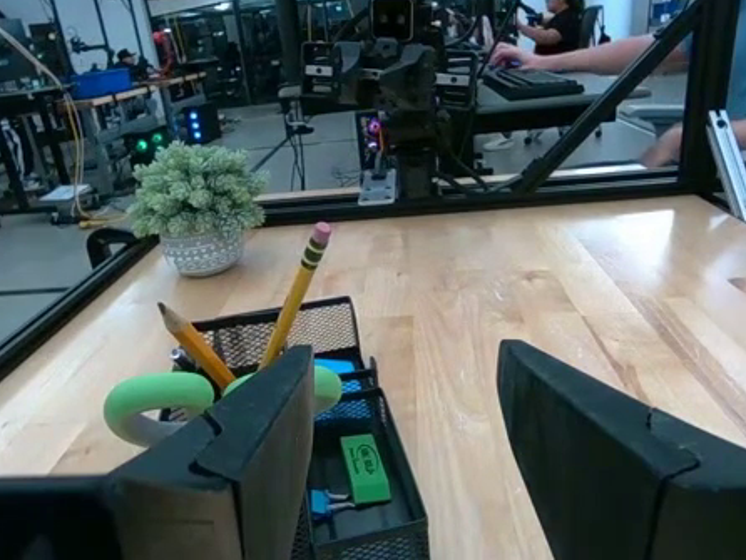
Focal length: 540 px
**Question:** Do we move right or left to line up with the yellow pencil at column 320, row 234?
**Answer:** left

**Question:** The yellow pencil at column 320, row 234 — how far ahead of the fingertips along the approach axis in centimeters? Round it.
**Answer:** 12

